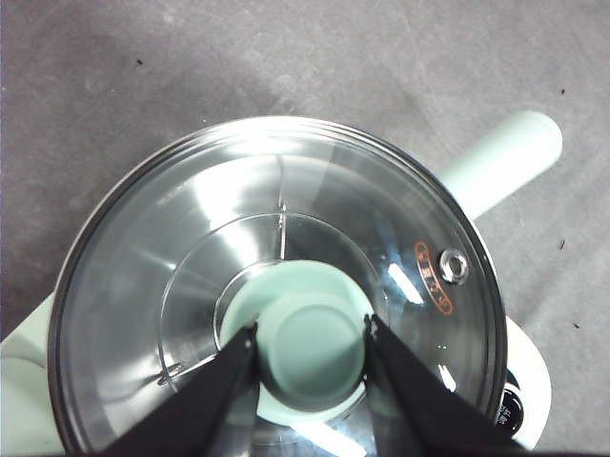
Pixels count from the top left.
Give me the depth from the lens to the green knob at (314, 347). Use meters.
0.106 m
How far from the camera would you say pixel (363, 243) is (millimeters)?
185 mm
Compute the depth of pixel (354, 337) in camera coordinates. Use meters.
0.108 m
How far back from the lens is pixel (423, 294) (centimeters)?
17.1 cm
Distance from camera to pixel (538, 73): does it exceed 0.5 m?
no
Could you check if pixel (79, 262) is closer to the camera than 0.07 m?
no
